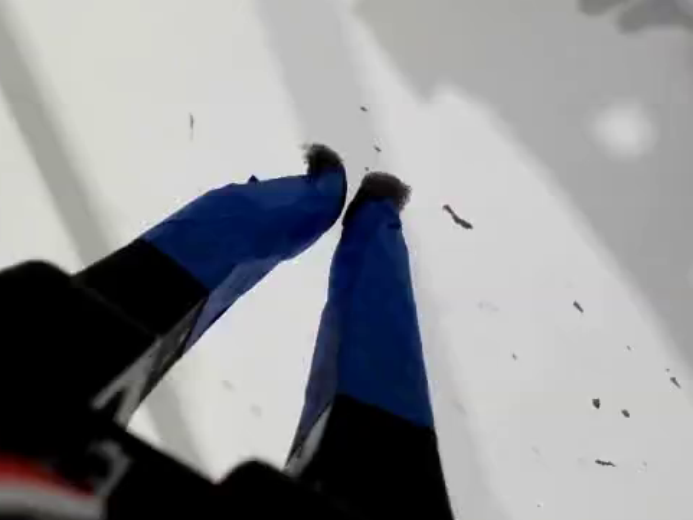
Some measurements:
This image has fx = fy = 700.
What distance separates the point at column 494, row 429 from the camera? A rough figure will do. -> The point at column 494, row 429 sits about 0.26 m away.
If I drew a straight line from the point at column 492, row 474 to the point at column 520, row 450, how long would it be? A rough figure will do. -> That's roughly 0.02 m.
Depth to the point at column 466, row 490, please. A rough figure will do. -> I'd estimate 0.28 m.
